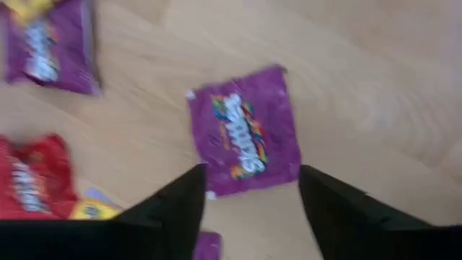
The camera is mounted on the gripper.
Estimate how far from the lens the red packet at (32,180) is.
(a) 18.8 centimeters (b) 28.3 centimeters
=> a
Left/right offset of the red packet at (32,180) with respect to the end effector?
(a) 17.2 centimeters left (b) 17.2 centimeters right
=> a
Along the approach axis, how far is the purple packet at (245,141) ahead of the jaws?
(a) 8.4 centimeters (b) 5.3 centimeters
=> b
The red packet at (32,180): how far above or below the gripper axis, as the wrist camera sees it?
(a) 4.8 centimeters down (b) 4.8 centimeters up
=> a
